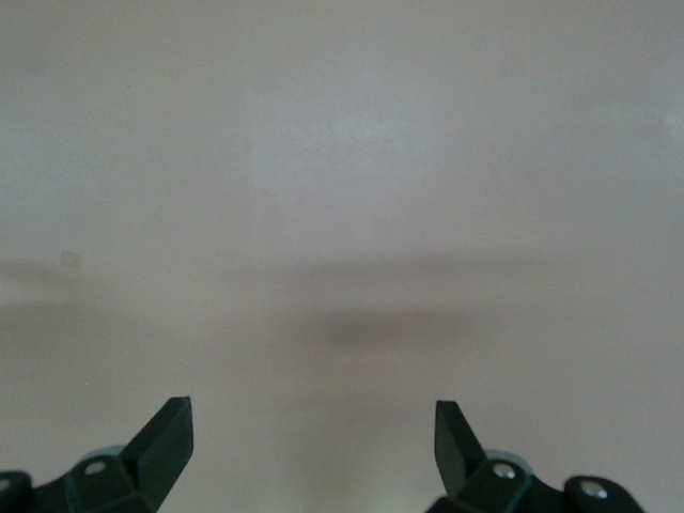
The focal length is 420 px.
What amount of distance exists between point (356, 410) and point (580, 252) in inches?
15.57

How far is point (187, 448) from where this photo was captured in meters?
0.151

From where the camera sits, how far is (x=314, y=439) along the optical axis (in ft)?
2.085

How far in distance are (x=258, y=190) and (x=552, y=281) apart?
43.2 centimetres

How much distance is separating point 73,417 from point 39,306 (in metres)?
0.185

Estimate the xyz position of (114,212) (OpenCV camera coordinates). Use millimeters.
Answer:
(-332, -67, 594)

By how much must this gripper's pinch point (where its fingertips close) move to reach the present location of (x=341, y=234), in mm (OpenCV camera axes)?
(6, -93, 420)

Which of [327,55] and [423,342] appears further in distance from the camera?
[423,342]

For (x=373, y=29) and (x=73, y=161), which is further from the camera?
(x=73, y=161)

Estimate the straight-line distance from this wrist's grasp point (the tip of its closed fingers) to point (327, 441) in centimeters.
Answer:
52.2

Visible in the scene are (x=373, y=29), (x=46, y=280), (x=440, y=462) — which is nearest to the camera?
(x=440, y=462)

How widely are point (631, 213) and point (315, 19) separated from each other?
49.8cm

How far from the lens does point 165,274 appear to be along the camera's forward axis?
60.5cm

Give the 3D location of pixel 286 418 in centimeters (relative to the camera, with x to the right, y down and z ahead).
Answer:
(-8.9, 24.6, 63.2)

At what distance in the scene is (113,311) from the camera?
61.9 cm

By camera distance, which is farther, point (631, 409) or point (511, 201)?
point (631, 409)

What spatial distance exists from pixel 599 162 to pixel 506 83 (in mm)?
165

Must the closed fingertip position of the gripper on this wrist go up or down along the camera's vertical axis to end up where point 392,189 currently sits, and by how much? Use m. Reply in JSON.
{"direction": "up", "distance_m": 0.154}

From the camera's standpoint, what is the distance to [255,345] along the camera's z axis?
0.616 m

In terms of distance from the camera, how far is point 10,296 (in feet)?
2.043

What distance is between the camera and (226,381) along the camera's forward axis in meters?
0.627

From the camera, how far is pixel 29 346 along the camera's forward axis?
0.635 metres

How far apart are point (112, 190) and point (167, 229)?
0.095 meters

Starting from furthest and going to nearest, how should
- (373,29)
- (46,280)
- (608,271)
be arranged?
1. (46,280)
2. (608,271)
3. (373,29)

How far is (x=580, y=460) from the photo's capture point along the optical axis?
0.619 meters

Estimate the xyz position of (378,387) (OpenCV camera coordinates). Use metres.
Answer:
(0.051, 0.193, 0.617)

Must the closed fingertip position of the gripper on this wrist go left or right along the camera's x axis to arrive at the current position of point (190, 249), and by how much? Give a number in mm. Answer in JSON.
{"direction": "left", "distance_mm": 212}
